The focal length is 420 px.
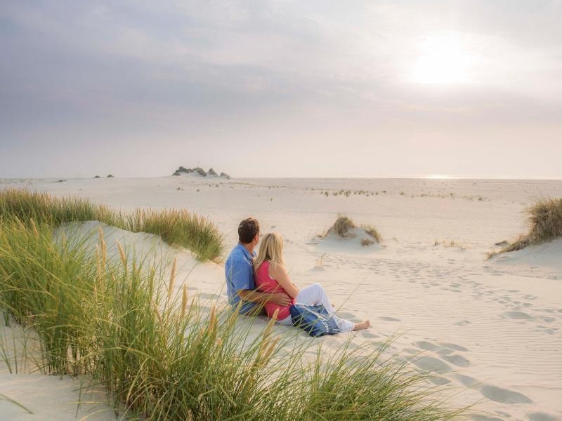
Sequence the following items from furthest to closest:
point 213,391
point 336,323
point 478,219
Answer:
point 478,219
point 336,323
point 213,391

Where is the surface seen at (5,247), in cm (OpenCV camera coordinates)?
(-250, 33, 378)

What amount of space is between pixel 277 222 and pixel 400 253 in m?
8.52

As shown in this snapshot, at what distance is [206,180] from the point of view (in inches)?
2339

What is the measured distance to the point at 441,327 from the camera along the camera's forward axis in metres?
6.20

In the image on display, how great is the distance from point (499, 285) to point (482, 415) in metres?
5.94

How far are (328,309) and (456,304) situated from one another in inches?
130

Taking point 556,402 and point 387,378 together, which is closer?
point 387,378

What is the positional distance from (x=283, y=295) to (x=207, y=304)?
0.99 meters

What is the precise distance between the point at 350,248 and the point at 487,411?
10.6 meters

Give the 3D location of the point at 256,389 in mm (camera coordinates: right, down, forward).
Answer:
(-128, 946, 2201)

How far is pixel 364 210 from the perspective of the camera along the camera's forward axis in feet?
98.5

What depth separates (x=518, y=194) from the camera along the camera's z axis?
51.0 metres

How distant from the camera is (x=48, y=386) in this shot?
7.32 ft

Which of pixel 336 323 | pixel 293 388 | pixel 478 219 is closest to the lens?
pixel 293 388

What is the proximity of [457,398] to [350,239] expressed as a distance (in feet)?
36.7

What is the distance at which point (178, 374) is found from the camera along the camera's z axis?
2107 mm

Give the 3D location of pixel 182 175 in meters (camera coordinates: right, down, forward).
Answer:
(-16.05, -5.77, 67.62)

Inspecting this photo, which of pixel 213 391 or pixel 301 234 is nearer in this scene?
pixel 213 391

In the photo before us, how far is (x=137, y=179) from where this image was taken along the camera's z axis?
59344mm

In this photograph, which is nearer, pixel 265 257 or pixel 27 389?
pixel 27 389

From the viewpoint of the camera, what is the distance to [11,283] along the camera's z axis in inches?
132

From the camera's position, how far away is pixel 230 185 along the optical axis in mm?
52188
